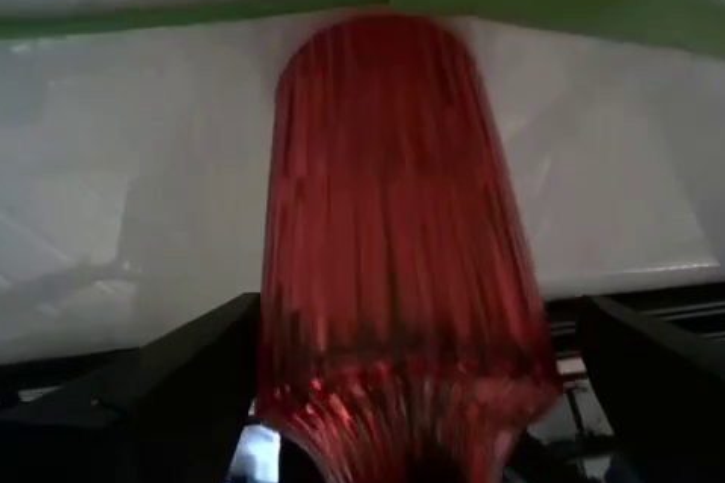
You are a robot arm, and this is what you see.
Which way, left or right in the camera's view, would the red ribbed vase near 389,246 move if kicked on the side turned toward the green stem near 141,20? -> Right.
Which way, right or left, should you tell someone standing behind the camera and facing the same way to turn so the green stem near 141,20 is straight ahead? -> Left.
